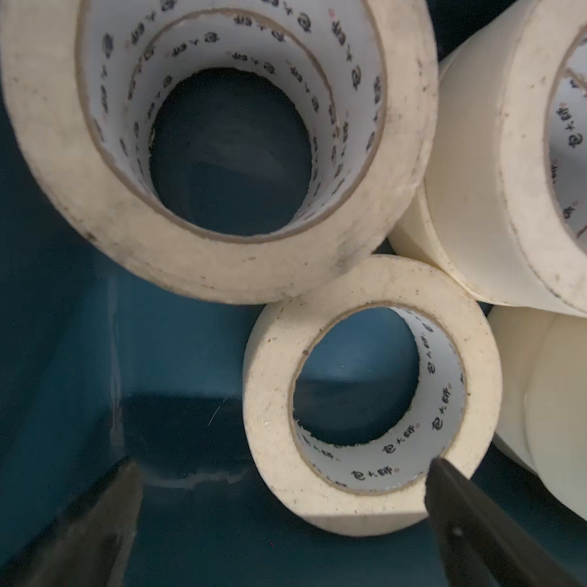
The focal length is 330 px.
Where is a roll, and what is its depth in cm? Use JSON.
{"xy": [355, 490], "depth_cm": 14.5}
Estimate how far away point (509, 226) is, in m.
0.10
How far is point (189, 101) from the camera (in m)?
0.15
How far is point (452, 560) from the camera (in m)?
0.08
